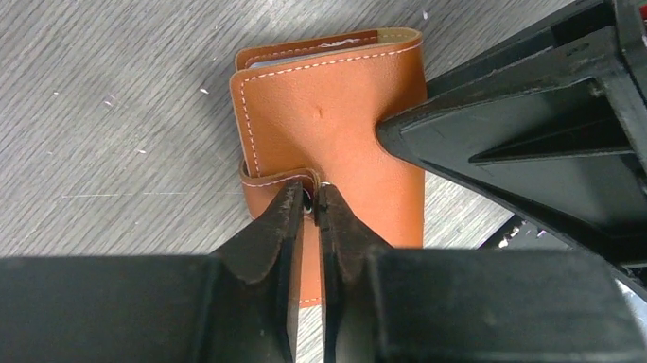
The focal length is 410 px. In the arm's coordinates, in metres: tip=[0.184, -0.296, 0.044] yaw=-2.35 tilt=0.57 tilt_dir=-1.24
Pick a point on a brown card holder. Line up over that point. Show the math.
Brown card holder: at (317, 88)
Where the gripper would land: (308, 187)
Error right in the image ≈ 0.004 m
Error up in the image ≈ 0.036 m
Image right, in the arm's axes = (cos(yaw), sin(yaw)) = (cos(-2.35), sin(-2.35)) = (-0.703, -0.711)
Image up, in the arm's axes = (-sin(yaw), cos(yaw)) = (0.711, -0.703)
Move = error right × image right + error up × image up = 0.004 × (-0.703, -0.711) + 0.036 × (0.711, -0.703) = (0.023, -0.028) m
New position = tip + move = (0.184, -0.296) + (0.023, -0.028) = (0.207, -0.324) m
Distance to move = √(0.023² + (-0.028)²) = 0.036 m
Lined up before the move (within 0.02 m)? 0.036 ≥ 0.02, so no
